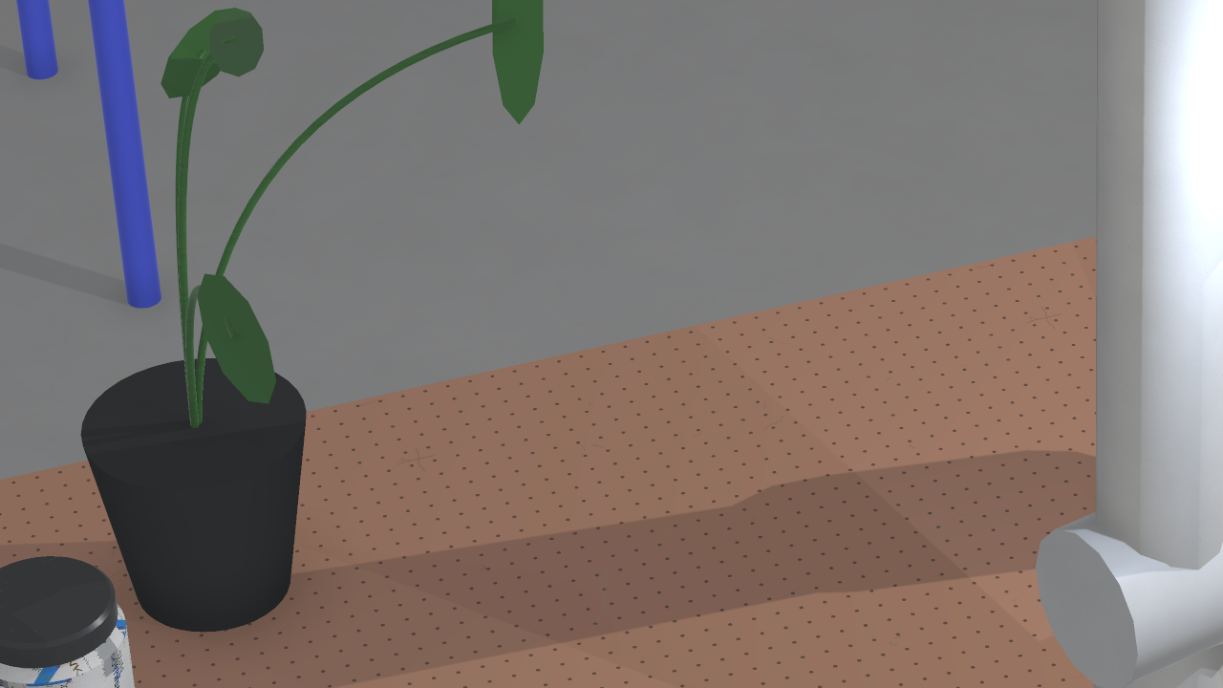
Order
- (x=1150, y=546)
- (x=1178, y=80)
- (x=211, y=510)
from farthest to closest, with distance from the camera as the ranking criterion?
(x=211, y=510) > (x=1150, y=546) > (x=1178, y=80)

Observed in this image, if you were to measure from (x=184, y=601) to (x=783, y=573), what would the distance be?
0.980ft

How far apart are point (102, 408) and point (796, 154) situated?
166.0cm

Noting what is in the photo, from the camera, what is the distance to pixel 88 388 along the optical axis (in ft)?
12.131

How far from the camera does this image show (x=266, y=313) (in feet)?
12.372

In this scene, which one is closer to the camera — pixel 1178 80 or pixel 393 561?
pixel 1178 80

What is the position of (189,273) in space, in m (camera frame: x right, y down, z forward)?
(-0.343, -0.057, 3.824)

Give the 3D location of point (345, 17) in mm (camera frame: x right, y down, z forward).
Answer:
(-235, -288, 4147)

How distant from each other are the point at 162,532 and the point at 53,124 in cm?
177.3

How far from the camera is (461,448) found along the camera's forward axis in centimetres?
245.7

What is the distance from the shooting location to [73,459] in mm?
3620

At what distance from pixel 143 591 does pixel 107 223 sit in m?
1.581

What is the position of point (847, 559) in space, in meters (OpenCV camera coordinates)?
(0.119, 0.108, 2.362)

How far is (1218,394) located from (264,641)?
1.785 feet

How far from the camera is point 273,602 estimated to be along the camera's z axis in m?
2.349

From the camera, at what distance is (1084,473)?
2.412 metres

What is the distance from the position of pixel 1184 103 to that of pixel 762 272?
1.853m

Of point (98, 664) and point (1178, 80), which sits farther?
point (98, 664)

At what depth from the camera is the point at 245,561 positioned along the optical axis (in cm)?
231.3

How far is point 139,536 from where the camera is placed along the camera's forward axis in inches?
90.69

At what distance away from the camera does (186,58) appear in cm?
224.3

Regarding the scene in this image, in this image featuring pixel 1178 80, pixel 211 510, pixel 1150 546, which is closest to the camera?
pixel 1178 80
